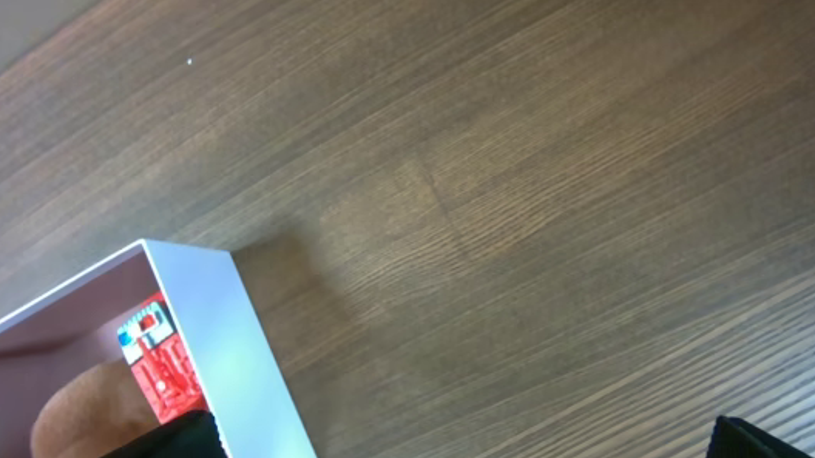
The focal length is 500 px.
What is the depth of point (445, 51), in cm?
39.3
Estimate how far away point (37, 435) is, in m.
0.33
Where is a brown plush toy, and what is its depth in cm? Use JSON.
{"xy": [94, 417], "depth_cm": 32.8}
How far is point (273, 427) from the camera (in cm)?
35.3
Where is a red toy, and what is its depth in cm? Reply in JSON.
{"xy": [150, 340], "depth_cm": 33.5}
